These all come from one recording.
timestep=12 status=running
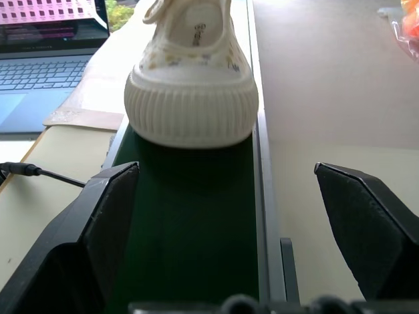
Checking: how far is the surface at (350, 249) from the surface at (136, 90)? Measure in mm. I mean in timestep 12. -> around 113 mm
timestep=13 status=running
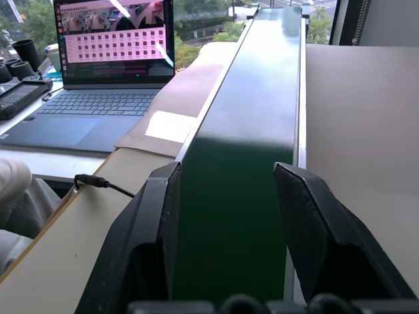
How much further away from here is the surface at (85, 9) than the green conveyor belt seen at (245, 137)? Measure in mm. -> around 397 mm
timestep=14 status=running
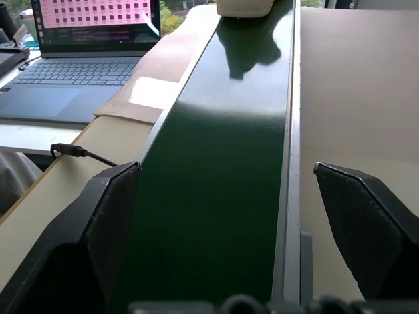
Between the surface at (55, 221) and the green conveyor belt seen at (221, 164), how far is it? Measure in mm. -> around 93 mm
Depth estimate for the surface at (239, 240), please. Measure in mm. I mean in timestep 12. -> around 114 mm
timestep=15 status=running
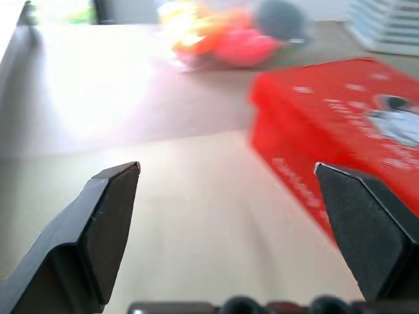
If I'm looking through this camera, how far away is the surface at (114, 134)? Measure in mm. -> around 267 mm
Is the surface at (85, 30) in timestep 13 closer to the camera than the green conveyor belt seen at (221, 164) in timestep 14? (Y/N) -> N
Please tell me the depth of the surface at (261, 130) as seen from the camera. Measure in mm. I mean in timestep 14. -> around 157 mm
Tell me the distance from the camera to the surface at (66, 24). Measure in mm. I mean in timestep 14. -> around 566 mm
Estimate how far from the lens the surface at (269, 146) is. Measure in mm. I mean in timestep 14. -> around 148 mm
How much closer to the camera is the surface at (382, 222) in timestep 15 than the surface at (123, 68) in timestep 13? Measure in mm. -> 531 mm
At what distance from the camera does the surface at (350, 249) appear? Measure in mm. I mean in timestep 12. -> around 78 mm
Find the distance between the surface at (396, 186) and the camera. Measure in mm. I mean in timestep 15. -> around 147 mm
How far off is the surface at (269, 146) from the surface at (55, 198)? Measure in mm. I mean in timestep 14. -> around 188 mm
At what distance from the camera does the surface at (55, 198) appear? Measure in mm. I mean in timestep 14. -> around 225 mm
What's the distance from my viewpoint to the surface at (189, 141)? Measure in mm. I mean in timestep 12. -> around 134 mm
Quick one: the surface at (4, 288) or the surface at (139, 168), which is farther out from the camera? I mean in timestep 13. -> the surface at (139, 168)
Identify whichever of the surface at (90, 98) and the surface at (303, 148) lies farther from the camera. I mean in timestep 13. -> the surface at (90, 98)
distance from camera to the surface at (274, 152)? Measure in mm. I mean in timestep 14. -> around 145 mm
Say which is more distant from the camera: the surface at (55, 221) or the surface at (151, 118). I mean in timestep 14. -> the surface at (151, 118)
